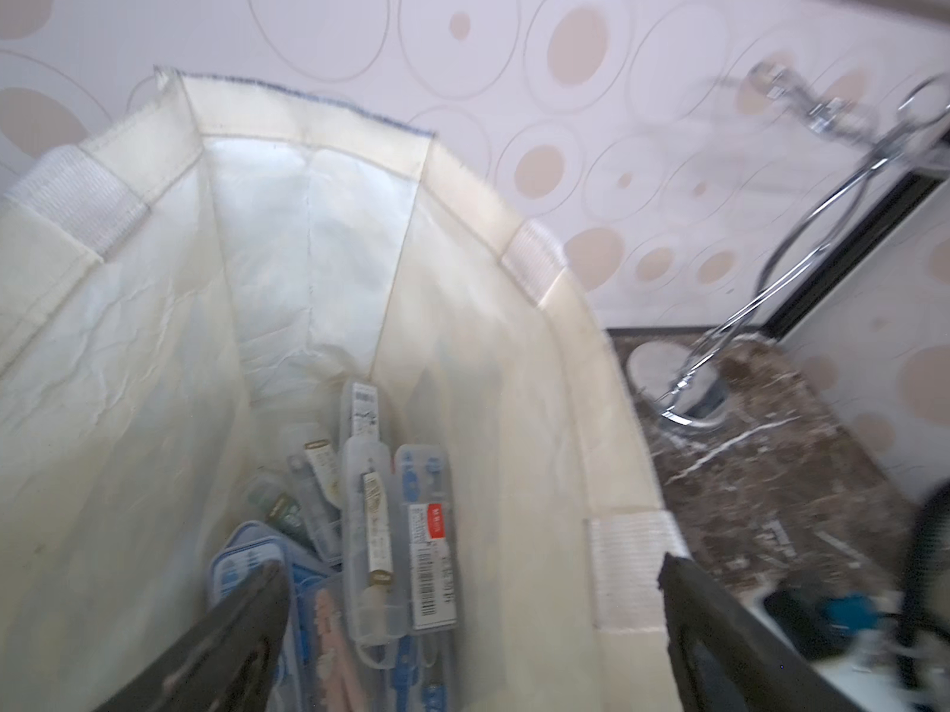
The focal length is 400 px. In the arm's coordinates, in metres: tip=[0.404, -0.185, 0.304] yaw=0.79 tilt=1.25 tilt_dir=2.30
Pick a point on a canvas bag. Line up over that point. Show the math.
Canvas bag: pixel (258, 245)
Going straight down, the gripper lands at: (405, 698)
Gap right in the picture ≈ -0.143 m
Gap up in the picture ≈ 0.222 m
Picture right, in the arm's axes = (cos(yaw), sin(yaw)) = (cos(0.79), sin(0.79)) = (0.704, 0.710)
Picture up, in the arm's axes = (-sin(yaw), cos(yaw)) = (-0.710, 0.704)
Move = gap right × picture right + gap up × picture up = -0.143 × (0.704, 0.710) + 0.222 × (-0.710, 0.704) = (-0.258, 0.055) m
New position = tip + move = (0.404, -0.185) + (-0.258, 0.055) = (0.146, -0.130) m
Length of the move = √((-0.258)² + 0.055²) = 0.264 m
Lined up already (within 0.02 m)? 0.264 ≥ 0.02, so no
